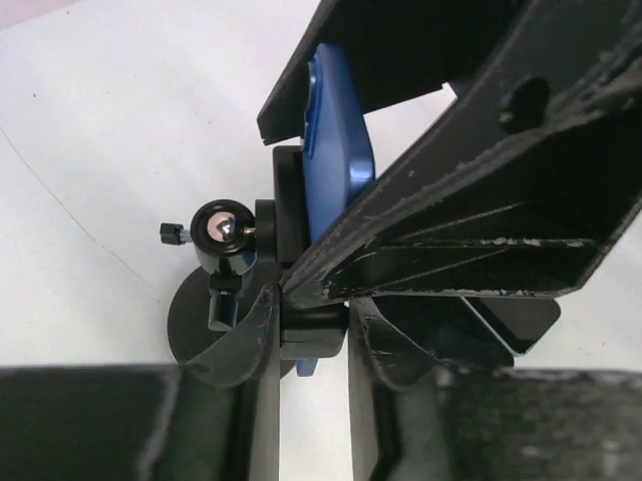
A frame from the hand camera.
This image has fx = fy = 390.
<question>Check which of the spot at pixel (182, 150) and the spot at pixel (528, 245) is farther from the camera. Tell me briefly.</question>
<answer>the spot at pixel (182, 150)</answer>
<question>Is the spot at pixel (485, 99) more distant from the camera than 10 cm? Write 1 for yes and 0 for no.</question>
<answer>0</answer>
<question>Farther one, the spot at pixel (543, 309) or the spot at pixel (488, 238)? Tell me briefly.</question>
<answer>I think the spot at pixel (543, 309).</answer>
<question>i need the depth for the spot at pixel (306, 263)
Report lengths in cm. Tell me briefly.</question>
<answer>That's 10.8 cm.</answer>
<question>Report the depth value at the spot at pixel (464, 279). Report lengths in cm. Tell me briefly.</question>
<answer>Roughly 11.0 cm from the viewpoint.</answer>
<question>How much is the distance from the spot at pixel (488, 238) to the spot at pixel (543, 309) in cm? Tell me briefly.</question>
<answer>Looks like 30.2 cm.</answer>
